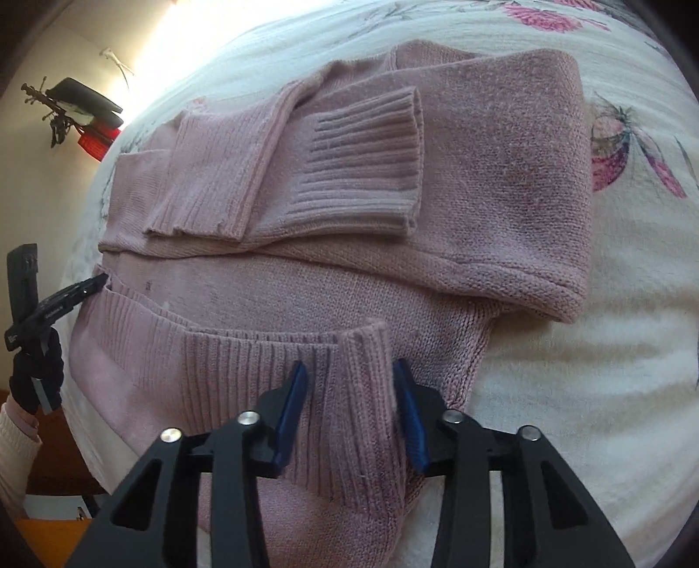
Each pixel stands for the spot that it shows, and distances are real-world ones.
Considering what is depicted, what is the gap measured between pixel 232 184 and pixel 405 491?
0.665 feet

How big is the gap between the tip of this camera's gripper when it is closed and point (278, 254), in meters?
0.080

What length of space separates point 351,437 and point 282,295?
0.281 feet

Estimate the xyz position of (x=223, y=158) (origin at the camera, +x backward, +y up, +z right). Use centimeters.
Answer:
(-17.2, 10.8, -9.8)

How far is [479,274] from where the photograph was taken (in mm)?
98

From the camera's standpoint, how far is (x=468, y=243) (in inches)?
4.19

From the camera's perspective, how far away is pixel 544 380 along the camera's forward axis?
85 millimetres

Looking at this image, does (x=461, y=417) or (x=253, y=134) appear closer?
(x=461, y=417)

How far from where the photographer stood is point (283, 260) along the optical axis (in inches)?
6.07

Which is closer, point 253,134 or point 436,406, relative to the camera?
point 436,406

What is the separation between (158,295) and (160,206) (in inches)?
3.31

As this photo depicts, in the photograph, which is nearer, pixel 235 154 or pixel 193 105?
pixel 235 154

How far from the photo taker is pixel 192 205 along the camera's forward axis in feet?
0.569

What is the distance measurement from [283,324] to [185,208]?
0.436ft

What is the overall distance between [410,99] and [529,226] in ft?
0.287

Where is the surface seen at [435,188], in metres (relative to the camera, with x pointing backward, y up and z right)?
(-0.118, 0.053, 0.041)

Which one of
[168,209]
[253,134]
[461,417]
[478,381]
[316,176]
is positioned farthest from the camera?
[168,209]

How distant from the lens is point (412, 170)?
120 millimetres

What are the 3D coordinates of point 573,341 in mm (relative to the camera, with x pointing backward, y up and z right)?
(-82, -19, 94)

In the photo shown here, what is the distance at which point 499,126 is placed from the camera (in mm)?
95

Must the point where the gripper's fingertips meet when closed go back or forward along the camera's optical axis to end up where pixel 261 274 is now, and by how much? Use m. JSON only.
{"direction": "forward", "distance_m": 0.028}

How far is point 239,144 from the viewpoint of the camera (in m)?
0.168

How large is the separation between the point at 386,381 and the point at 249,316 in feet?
0.318

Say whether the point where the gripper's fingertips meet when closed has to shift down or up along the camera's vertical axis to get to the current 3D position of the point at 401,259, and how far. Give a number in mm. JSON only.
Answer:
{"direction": "up", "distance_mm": 54}

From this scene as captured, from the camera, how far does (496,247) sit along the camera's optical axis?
0.324 ft

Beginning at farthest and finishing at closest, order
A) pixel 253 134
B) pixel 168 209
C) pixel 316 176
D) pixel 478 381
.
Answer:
pixel 168 209 > pixel 253 134 > pixel 316 176 > pixel 478 381

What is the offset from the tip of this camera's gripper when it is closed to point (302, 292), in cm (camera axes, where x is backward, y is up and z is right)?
(-1.2, 3.9, -2.6)
